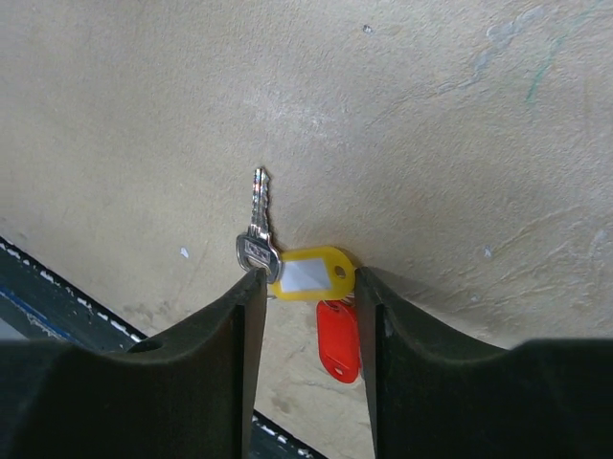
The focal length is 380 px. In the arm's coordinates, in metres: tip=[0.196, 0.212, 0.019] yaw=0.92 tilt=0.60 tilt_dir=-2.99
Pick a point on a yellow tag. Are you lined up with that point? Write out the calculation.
Yellow tag: at (306, 273)
Where the gripper would land if lowered vertically: (311, 272)
Error right in the image ≈ -0.003 m
Error up in the image ≈ -0.001 m
Image right, in the arm's axes = (cos(yaw), sin(yaw)) = (cos(0.92), sin(0.92)) = (0.606, 0.796)
Image up, in the arm's axes = (-sin(yaw), cos(yaw)) = (-0.796, 0.606)
Move = error right * image right + error up * image up = -0.003 * (0.606, 0.796) + (-0.001) * (-0.796, 0.606) = (-0.001, -0.003) m
Target = tip + move = (0.196, 0.212) + (-0.001, -0.003) = (0.195, 0.209) m
Length of the move = sqrt((-0.001)^2 + (-0.003)^2) = 0.003 m
Lined up (within 0.02 m)? 0.003 < 0.02, so yes
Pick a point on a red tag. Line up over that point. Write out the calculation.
Red tag: at (337, 338)
Where the gripper would land if lowered vertically: (311, 272)
Error right in the image ≈ 0.011 m
Error up in the image ≈ -0.032 m
Image right, in the arm's axes = (cos(yaw), sin(yaw)) = (cos(0.92), sin(0.92)) = (0.606, 0.796)
Image up, in the arm's axes = (-sin(yaw), cos(yaw)) = (-0.796, 0.606)
Move = error right * image right + error up * image up = 0.011 * (0.606, 0.796) + (-0.032) * (-0.796, 0.606) = (0.032, -0.011) m
Target = tip + move = (0.196, 0.212) + (0.032, -0.011) = (0.228, 0.201) m
Length of the move = sqrt(0.032^2 + (-0.011)^2) = 0.034 m
Lined up to begin with (within 0.02 m)? 0.034 >= 0.02, so no
